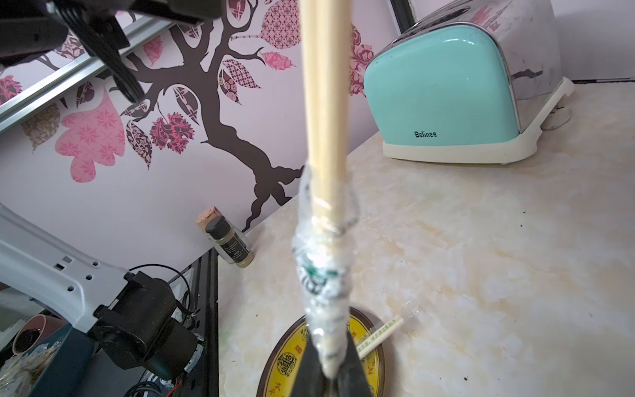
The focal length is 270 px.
Point (109, 93) — depth, in cm?
Answer:
About 55.8 centimeters
Distance of the small bottle seen at (228, 239) from the lens, in cm?
Answer:
About 52.6 centimeters
Along the viewing direction, how far away is point (569, 318), in cm?
Answer:
About 21.1 centimeters
Camera-to-point (465, 56) range, in cm?
Answer:
About 31.5 centimeters
depth from camera for point (195, 39)
Measure in cm.
Answer:
About 57.6 centimeters
